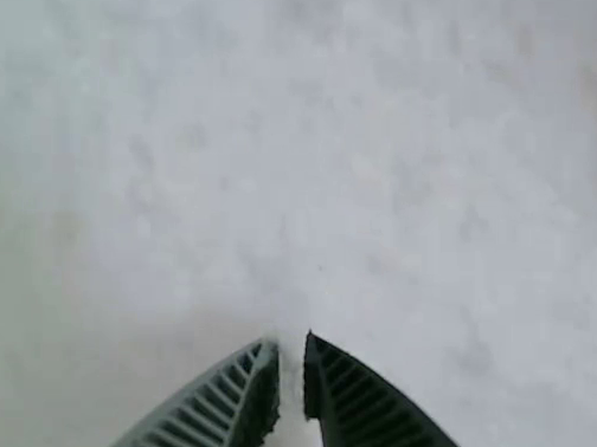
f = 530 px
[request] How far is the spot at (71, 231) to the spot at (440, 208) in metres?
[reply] 0.109 m
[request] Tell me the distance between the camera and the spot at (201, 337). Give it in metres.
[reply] 0.150 m
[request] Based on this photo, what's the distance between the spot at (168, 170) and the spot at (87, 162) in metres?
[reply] 0.026 m
